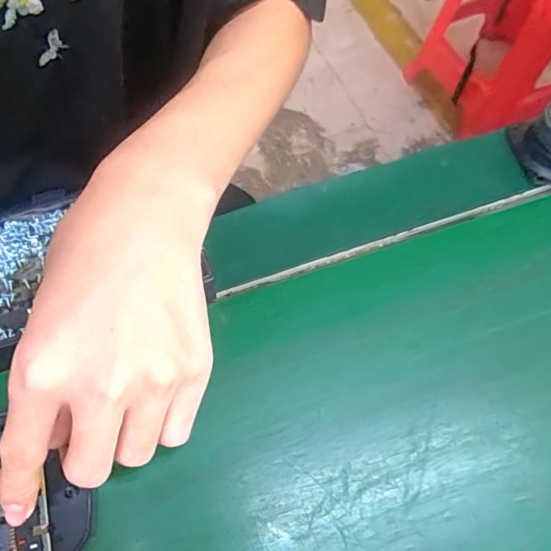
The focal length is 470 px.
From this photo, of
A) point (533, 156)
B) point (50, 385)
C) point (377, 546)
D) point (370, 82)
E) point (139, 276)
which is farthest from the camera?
point (370, 82)

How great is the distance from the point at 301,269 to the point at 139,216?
0.128m

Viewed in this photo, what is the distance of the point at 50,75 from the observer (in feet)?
0.906

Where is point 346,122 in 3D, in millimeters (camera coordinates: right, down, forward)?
(176, -400, 1365)

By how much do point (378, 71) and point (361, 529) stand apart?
4.618 ft

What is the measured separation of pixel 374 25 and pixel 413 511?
161.3 centimetres

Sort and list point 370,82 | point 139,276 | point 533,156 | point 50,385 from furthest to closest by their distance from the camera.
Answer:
point 370,82 → point 533,156 → point 139,276 → point 50,385

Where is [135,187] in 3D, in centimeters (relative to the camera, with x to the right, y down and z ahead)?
(-6.0, -3.6, 19.6)

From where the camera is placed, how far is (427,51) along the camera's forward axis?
1.385m

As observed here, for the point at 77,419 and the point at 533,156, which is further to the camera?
the point at 533,156

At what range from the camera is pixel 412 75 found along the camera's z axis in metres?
1.472

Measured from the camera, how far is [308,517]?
22.0 cm

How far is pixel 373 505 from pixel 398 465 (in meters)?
0.024

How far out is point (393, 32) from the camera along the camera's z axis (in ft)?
5.029

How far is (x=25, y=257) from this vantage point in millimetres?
262

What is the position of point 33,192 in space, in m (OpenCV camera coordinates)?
(-0.188, -0.064, 0.344)

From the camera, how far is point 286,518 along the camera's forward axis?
0.218 meters

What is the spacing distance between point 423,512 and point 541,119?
0.244m

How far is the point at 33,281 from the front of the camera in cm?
25.6

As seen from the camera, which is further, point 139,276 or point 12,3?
point 12,3

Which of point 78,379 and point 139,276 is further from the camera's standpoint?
point 139,276

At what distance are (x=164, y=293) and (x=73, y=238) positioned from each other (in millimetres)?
43

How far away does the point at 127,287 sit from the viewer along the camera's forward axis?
6.87 inches
